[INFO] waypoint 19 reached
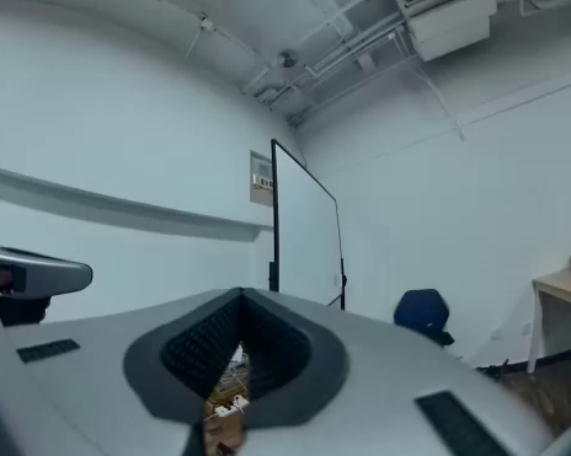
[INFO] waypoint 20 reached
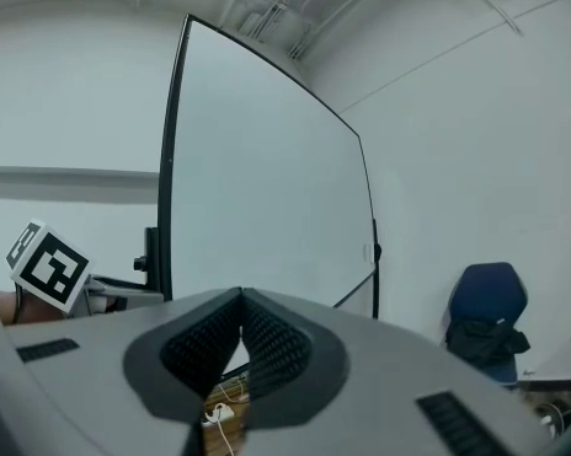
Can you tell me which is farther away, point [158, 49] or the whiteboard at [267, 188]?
point [158, 49]

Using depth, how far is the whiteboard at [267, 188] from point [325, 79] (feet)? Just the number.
6.1

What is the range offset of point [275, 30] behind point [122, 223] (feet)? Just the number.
1.6

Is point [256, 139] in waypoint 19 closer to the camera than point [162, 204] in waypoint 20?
No

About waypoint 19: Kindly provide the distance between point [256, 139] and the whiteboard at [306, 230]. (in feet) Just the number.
4.3

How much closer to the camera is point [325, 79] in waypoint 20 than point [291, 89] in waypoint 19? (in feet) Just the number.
1.1

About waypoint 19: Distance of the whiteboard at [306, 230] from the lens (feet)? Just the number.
3.5

